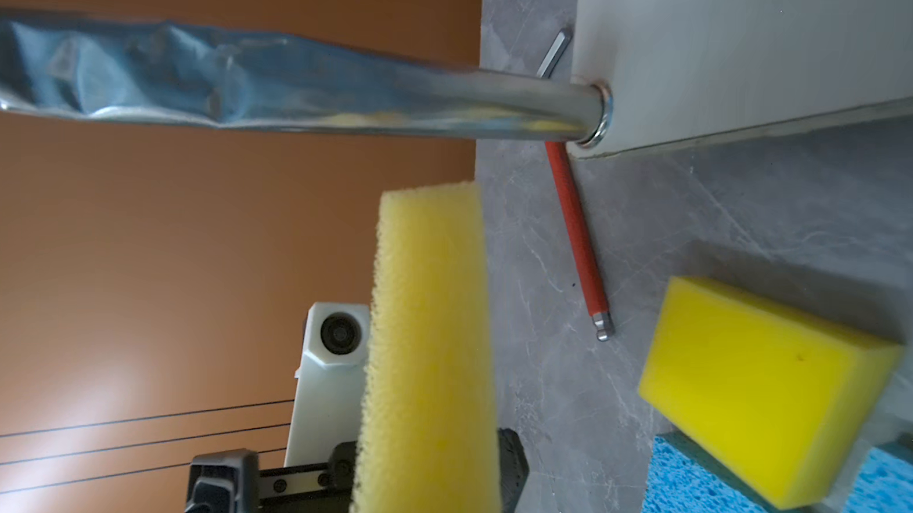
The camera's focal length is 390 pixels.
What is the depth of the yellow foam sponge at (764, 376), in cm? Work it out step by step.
Real size ≈ 7.4 cm
Edges: (732, 471), (789, 307)
Size in the image = √((789 − 732)² + (471 − 307)²) = 174 px
Depth = focal length × real size / size in the image = 390 × 7.4 / 174 = 16.6 cm
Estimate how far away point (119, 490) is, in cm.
53.4
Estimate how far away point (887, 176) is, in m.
0.147
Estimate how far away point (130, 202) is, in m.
0.459
